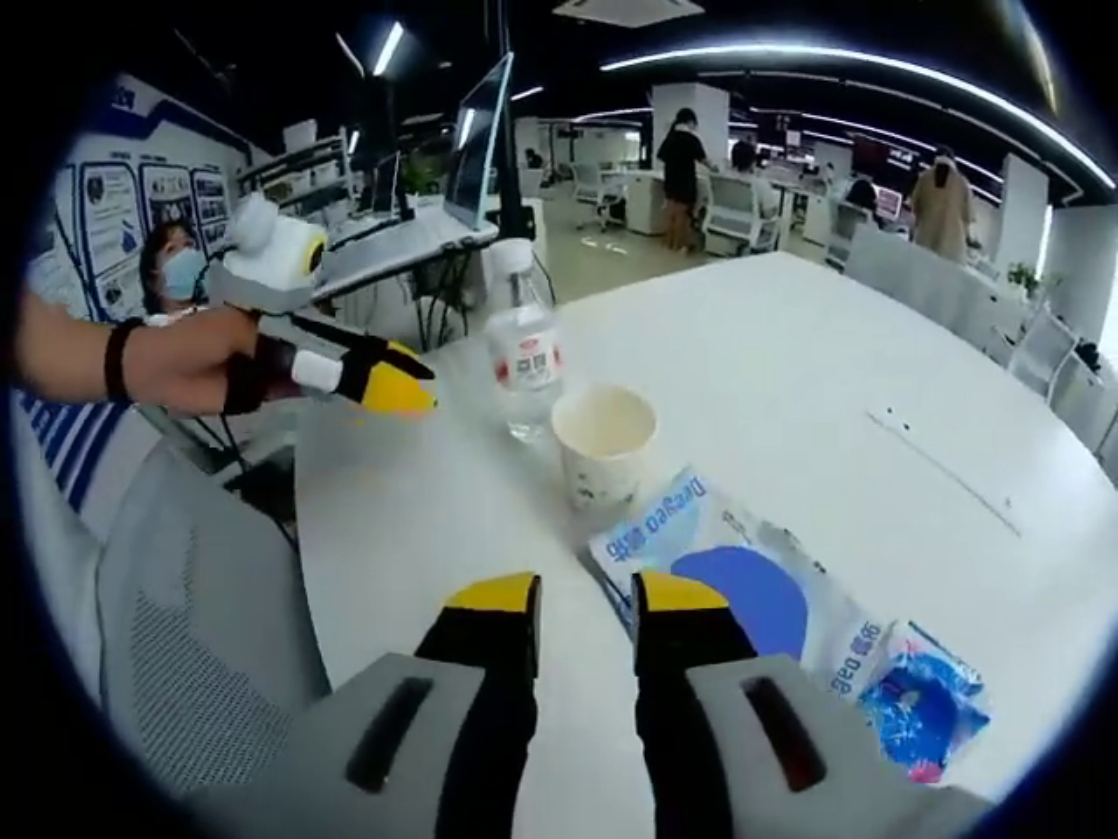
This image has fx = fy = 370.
Not the length, the width: how wide is the bottle seen at column 521, row 336?
[1] 0.222 m [2] 0.052 m [3] 0.025 m [4] 0.107 m
=> 2
How far is the bottle seen at column 521, row 336 away from the cup seen at column 603, row 423?
[1] 0.087 m [2] 0.049 m
=> 1
